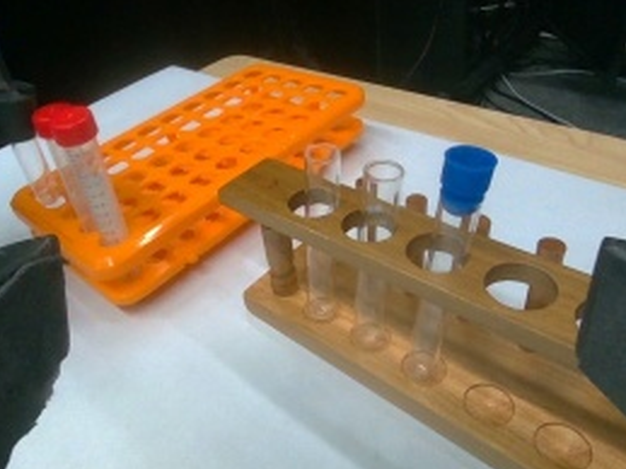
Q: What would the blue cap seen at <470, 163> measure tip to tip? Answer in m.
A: 0.023 m
